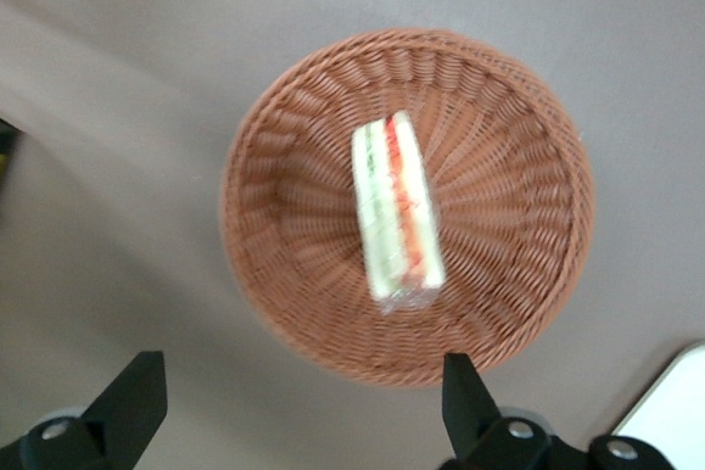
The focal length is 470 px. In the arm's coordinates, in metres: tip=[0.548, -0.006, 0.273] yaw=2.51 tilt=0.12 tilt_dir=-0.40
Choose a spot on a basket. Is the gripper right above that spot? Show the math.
Basket: pixel (508, 174)
Where the gripper would land: (361, 210)
Error right in the picture ≈ 0.124 m
Error up in the picture ≈ 0.032 m
Picture right, in the arm's axes = (cos(yaw), sin(yaw)) = (cos(2.51), sin(2.51)) = (-0.807, 0.590)
Picture up, in the arm's axes = (-sin(yaw), cos(yaw)) = (-0.590, -0.807)
Move = error right × picture right + error up × picture up = 0.124 × (-0.807, 0.590) + 0.032 × (-0.590, -0.807) = (-0.119, 0.047) m
Target = tip + move = (0.548, -0.006) + (-0.119, 0.047) = (0.429, 0.041) m
Length of the move = √((-0.119)² + 0.047²) = 0.128 m
Lined up (within 0.02 m)? 0.128 ≥ 0.02, so no
